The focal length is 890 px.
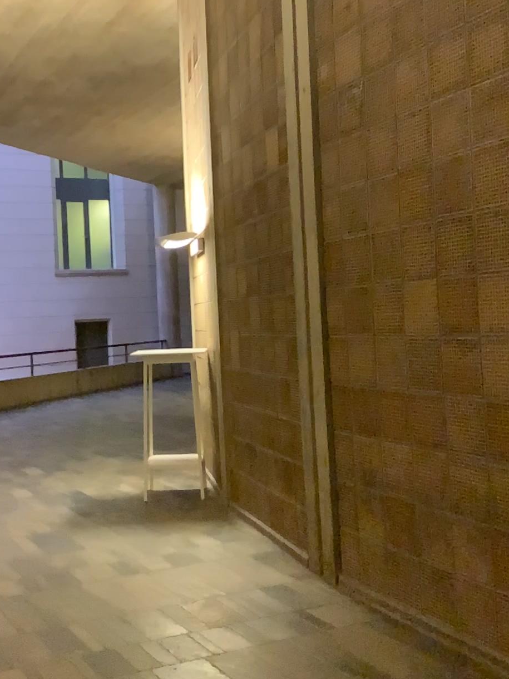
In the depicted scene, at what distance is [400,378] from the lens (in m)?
4.18

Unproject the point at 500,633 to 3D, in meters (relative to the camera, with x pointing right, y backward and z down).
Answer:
(0.96, -3.62, 1.15)

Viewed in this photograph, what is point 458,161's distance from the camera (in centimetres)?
369

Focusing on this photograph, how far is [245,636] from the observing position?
4.01m

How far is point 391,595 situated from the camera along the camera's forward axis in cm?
430

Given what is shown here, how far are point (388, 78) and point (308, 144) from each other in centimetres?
85

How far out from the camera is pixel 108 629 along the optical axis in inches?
162

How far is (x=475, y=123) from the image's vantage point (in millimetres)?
3586

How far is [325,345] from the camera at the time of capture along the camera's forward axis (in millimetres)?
4807

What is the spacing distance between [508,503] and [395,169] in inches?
61.5

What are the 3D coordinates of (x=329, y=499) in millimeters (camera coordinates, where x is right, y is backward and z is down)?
(398, -4845, 854)

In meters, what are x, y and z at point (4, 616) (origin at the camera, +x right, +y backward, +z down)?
(-1.21, -4.30, 1.34)

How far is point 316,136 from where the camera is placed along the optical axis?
483 centimetres

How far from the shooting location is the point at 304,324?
4.98 metres
